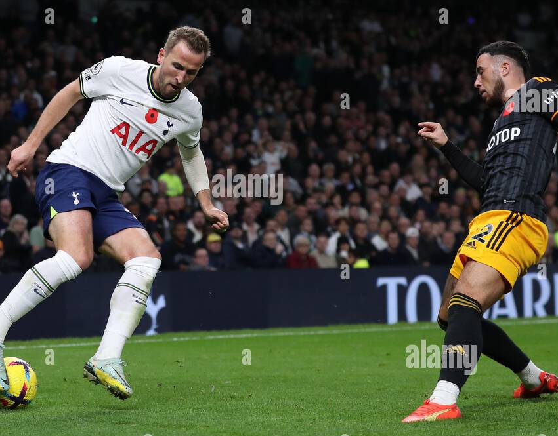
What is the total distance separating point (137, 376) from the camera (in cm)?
939

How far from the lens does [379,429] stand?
6227 mm

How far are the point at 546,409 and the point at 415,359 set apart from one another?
429 centimetres

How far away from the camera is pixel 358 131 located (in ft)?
71.6

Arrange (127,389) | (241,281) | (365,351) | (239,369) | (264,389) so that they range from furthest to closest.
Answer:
(241,281) > (365,351) > (239,369) > (264,389) > (127,389)

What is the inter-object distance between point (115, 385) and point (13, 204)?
362 inches

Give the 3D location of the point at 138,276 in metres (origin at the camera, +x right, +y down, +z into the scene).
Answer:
(-0.85, 0.35, 7.13)

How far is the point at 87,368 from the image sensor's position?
677 cm

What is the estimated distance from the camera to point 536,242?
6827 mm

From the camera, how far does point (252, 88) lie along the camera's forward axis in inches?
854

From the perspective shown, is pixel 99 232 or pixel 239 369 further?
pixel 239 369

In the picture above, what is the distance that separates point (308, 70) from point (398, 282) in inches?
269

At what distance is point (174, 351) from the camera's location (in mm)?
12421

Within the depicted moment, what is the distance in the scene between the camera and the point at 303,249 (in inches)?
683

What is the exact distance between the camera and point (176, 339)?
14.3 metres

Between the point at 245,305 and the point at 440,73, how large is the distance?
35.1ft

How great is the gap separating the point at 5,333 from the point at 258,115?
14.6m

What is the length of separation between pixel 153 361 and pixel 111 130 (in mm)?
4123

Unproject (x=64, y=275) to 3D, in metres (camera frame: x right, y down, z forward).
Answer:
(-1.26, 0.34, 6.93)

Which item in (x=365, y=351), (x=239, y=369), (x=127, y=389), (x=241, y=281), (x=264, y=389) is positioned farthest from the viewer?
(x=241, y=281)

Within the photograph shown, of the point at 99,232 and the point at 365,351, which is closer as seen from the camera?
the point at 99,232

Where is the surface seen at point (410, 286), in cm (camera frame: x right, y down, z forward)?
(197, 103, 1784)

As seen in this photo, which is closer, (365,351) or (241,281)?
(365,351)
